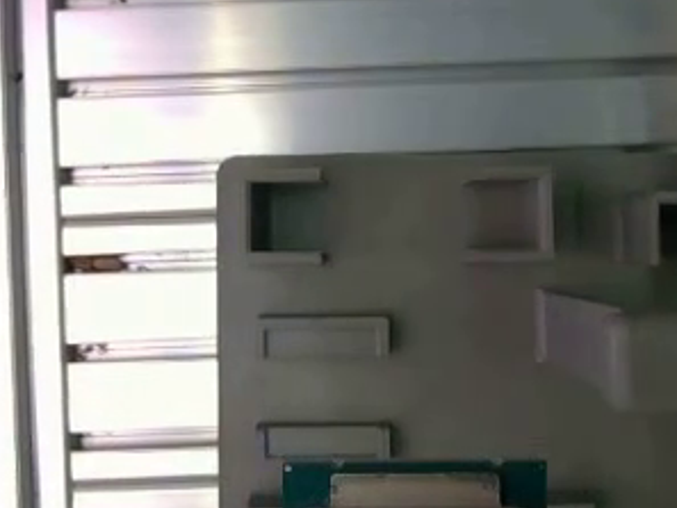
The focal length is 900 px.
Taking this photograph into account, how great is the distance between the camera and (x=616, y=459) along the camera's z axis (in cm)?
39.8

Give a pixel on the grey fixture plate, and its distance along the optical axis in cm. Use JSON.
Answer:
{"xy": [434, 288], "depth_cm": 39.7}

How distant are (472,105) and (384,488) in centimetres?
27.9

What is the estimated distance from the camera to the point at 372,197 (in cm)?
39.7

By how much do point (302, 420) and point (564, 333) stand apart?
0.12 m

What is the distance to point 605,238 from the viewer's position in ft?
1.30

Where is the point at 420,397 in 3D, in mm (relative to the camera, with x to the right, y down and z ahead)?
(36, 63, 398)

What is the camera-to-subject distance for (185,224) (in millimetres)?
406

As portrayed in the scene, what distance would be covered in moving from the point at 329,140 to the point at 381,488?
27.0 cm

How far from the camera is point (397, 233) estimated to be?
397mm

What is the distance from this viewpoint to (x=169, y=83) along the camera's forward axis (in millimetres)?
406

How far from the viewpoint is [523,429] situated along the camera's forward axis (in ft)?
1.31

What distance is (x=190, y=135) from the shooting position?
404 mm

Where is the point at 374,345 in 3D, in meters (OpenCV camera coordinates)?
(0.016, 0.039, 0.388)

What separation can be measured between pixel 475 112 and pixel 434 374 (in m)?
0.12
